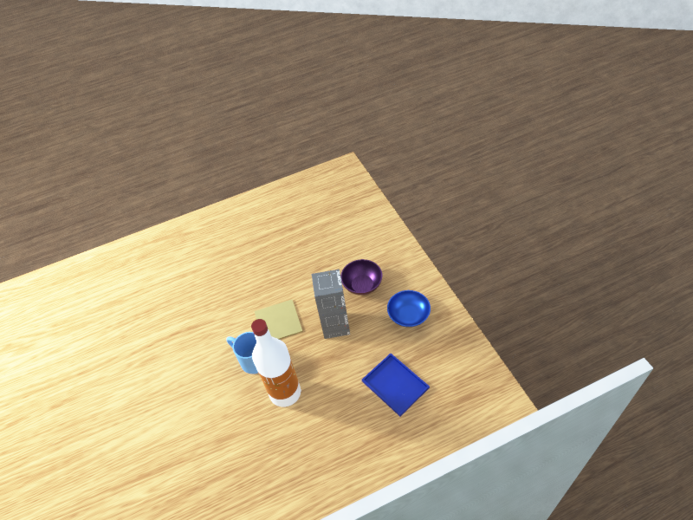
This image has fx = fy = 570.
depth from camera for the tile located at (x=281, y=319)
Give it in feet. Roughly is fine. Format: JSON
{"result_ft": 5}
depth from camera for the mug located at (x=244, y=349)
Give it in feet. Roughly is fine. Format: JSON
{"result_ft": 5}
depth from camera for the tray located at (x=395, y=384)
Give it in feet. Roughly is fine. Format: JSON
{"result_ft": 4}
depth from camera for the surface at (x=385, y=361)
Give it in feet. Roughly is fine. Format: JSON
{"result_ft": 5}
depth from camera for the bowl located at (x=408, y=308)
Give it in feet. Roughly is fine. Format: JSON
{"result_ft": 5}
